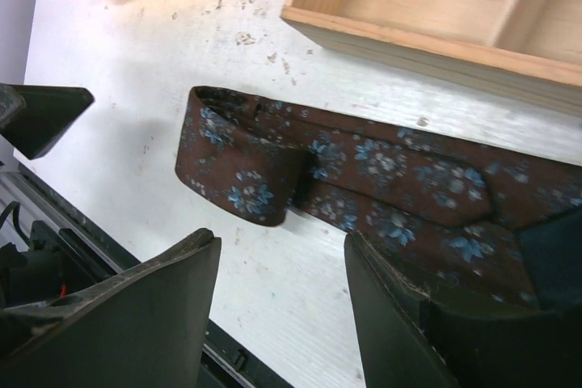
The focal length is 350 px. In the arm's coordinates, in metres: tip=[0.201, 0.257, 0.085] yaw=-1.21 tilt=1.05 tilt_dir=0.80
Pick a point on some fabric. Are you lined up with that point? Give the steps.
Fabric: pixel (434, 191)
Where the gripper would land if it went straight down: (361, 226)
Gap right in the picture ≈ 0.046 m
Gap up in the picture ≈ 0.021 m
Picture right, in the arm's axes = (cos(yaw), sin(yaw)) = (cos(-1.21), sin(-1.21)) = (0.353, -0.936)
Picture up, in the arm's axes = (-sin(yaw), cos(yaw)) = (0.936, 0.353)
Move = gap right × picture right + gap up × picture up = 0.046 × (0.353, -0.936) + 0.021 × (0.936, 0.353) = (0.036, -0.036) m
Target = tip + move = (0.201, 0.257) + (0.036, -0.036) = (0.237, 0.221) m
Distance to move = √(0.036² + (-0.036)²) = 0.051 m
Lined up (within 0.02 m)? 0.051 ≥ 0.02, so no
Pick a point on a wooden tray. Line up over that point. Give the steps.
Wooden tray: pixel (553, 42)
Where the gripper would land if it went straight down: (361, 226)
Gap right in the picture ≈ 0.097 m
Gap up in the picture ≈ 0.090 m
Picture right, in the arm's axes = (cos(yaw), sin(yaw)) = (cos(-1.21), sin(-1.21)) = (0.353, -0.936)
Picture up, in the arm's axes = (-sin(yaw), cos(yaw)) = (0.936, 0.353)
Move = gap right × picture right + gap up × picture up = 0.097 × (0.353, -0.936) + 0.090 × (0.936, 0.353) = (0.118, -0.059) m
Target = tip + move = (0.201, 0.257) + (0.118, -0.059) = (0.319, 0.198) m
Distance to move = √(0.118² + (-0.059)²) = 0.132 m
Already lined up (within 0.02 m)? 0.132 ≥ 0.02, so no
